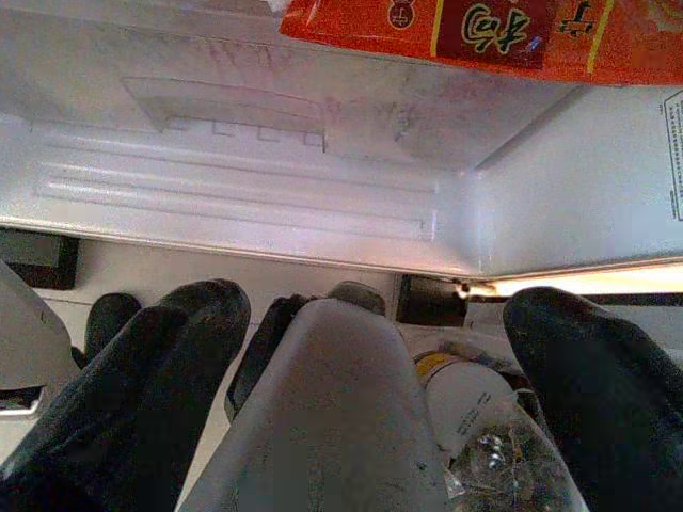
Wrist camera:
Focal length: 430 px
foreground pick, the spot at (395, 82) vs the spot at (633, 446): The spot at (633, 446).
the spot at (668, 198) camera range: 204 millimeters.
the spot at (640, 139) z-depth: 217 millimeters.
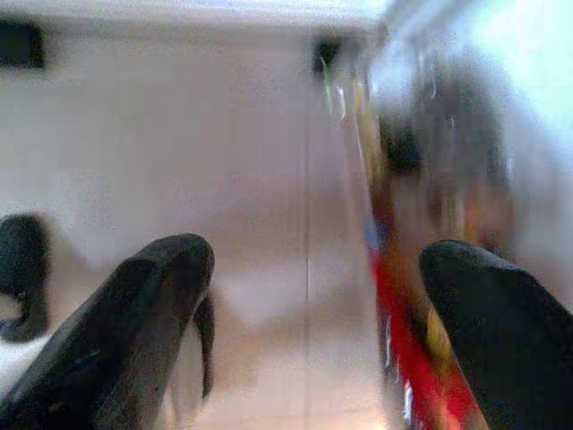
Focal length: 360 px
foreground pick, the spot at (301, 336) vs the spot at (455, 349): The spot at (455, 349).
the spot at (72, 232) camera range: 586 millimeters.
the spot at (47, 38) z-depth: 541 millimeters.
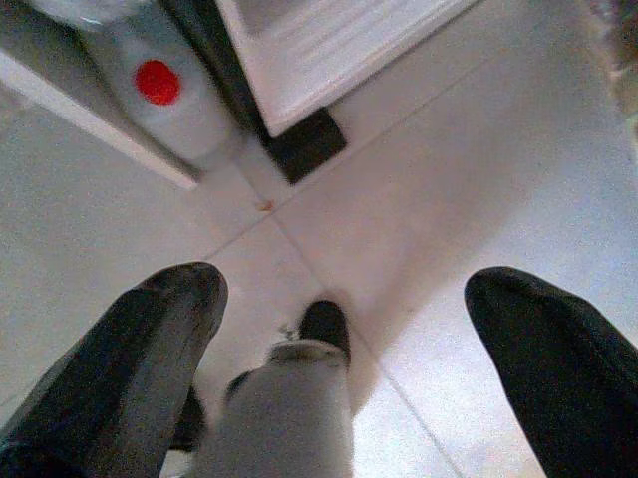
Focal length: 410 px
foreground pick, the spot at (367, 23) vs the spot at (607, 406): The spot at (607, 406).
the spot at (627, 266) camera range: 615 millimeters.
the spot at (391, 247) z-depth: 628 millimeters.
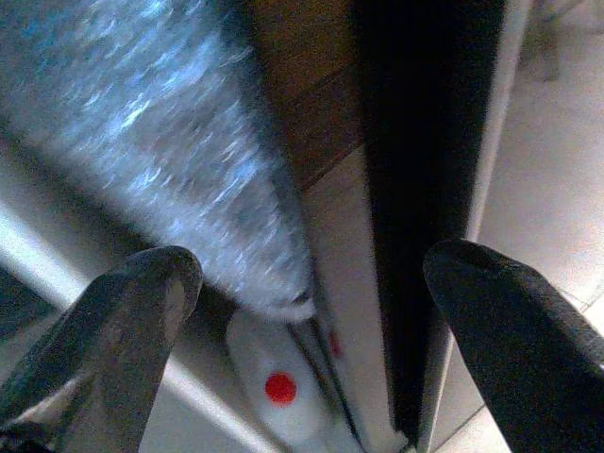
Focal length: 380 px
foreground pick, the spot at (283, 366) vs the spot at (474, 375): The spot at (474, 375).
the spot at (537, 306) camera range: 66 millimeters.
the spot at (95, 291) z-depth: 70 millimeters.
